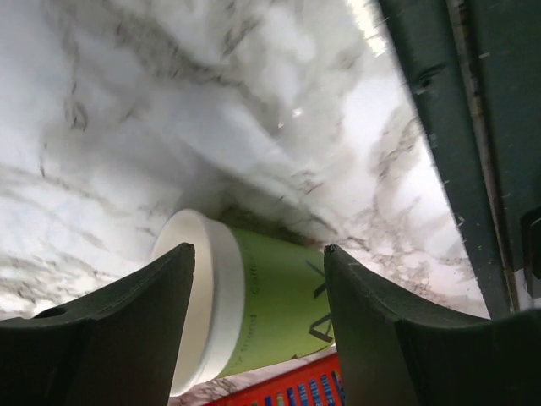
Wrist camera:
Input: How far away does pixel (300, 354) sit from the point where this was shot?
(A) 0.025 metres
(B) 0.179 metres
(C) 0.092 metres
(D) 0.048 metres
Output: B
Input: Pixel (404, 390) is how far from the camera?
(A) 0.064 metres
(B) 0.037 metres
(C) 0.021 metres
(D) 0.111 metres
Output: A
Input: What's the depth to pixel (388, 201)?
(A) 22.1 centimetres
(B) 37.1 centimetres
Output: A
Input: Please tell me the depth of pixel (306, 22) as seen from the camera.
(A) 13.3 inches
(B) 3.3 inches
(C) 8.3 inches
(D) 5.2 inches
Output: D
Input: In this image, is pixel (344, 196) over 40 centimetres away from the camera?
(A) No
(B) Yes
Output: A
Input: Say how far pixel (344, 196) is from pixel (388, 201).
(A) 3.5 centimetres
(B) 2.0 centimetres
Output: A
